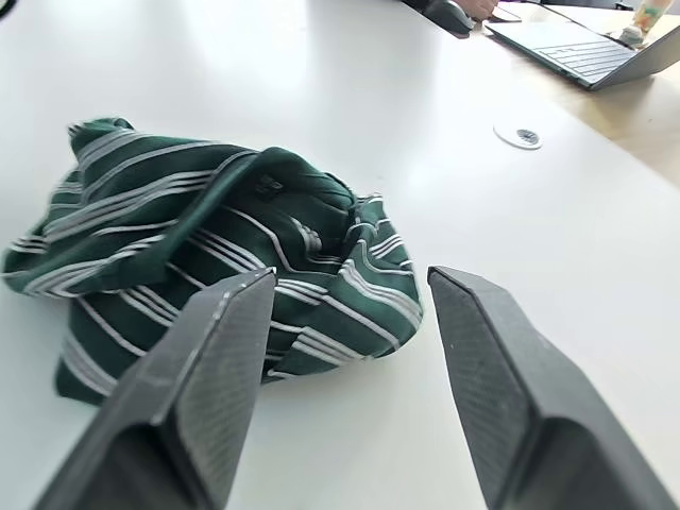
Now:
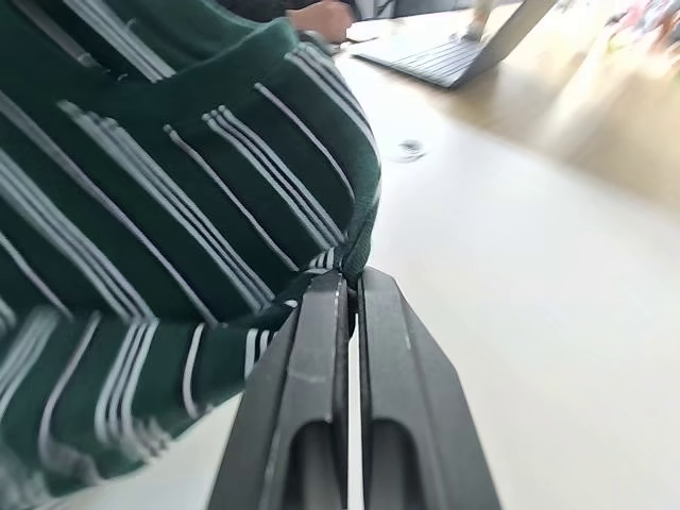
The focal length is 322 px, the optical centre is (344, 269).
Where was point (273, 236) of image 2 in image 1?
moved
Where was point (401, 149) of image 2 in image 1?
[516, 135]
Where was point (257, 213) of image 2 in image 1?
moved
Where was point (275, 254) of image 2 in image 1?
moved
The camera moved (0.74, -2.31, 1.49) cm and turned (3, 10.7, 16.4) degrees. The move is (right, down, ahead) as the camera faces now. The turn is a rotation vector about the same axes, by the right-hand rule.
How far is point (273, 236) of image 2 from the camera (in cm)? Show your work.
Match in image 1: it moved, so can't triangulate
Estimated depth ≈ 14.0 cm
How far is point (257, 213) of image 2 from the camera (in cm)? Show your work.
Match in image 1: it moved, so can't triangulate
Estimated depth ≈ 14.0 cm
